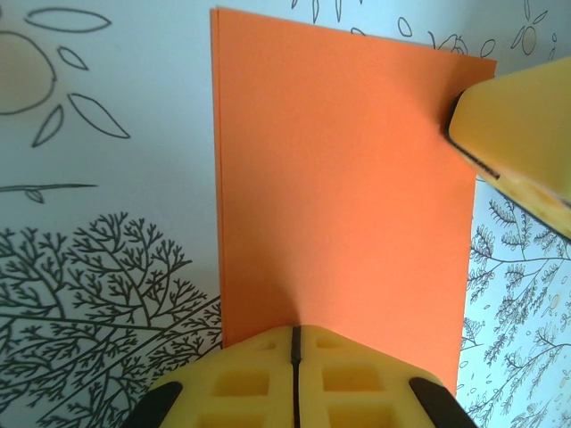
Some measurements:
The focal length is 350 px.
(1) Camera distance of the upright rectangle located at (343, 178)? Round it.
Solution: I'd say 0.09 m.
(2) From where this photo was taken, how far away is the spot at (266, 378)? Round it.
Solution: Roughly 0.07 m.
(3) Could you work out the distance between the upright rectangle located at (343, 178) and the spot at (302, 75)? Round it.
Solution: ~0.03 m
